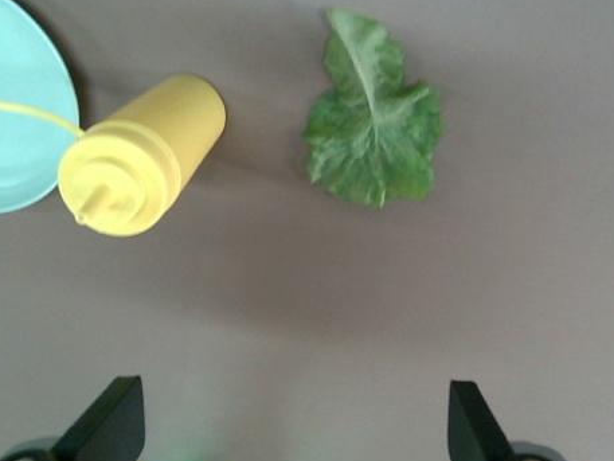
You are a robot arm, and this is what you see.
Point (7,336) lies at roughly 0.562 m from the camera.
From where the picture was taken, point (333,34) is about 0.395 m away.
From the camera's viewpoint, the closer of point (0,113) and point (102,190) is point (102,190).
